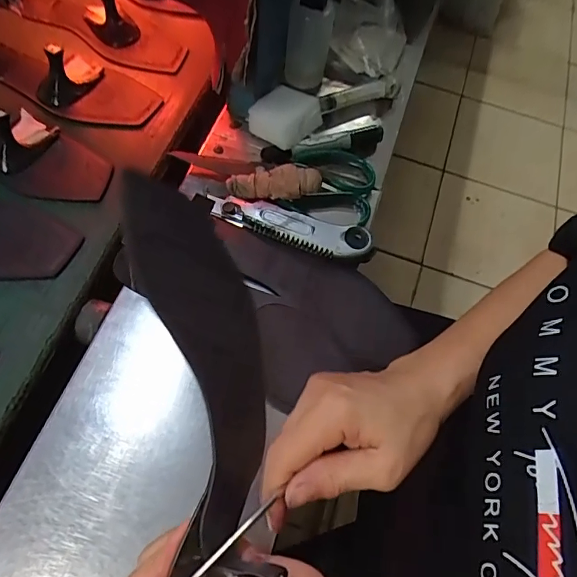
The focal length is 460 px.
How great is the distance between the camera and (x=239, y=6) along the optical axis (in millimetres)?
401

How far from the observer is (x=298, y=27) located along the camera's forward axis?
517 mm

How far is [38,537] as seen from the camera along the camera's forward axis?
0.33 metres

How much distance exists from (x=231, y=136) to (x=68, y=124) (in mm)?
181

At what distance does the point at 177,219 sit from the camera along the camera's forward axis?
30.5 cm

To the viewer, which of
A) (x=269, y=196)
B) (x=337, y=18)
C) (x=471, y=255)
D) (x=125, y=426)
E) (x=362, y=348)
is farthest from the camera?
(x=471, y=255)

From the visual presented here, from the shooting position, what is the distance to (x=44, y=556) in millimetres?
323

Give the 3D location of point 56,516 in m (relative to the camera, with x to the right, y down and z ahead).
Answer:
(-0.168, 0.165, 0.335)

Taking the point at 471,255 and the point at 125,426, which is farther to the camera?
the point at 471,255

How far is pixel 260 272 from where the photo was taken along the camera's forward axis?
0.43 meters

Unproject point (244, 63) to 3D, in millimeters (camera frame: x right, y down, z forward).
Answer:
(-43, -219, 449)

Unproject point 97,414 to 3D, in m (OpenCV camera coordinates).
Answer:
(-0.152, 0.100, 0.367)

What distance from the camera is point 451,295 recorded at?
5.051ft

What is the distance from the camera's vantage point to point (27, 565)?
1.047 feet

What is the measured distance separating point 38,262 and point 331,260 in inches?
11.07

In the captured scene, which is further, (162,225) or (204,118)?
(204,118)

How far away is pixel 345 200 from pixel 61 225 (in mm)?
290

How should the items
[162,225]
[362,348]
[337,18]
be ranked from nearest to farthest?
[162,225] → [362,348] → [337,18]

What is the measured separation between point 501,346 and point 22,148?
48.5 centimetres

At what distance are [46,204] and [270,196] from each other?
228 mm

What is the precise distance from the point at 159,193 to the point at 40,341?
201 millimetres

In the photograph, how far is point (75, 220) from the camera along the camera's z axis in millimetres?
462

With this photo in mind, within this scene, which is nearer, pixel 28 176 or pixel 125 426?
pixel 125 426
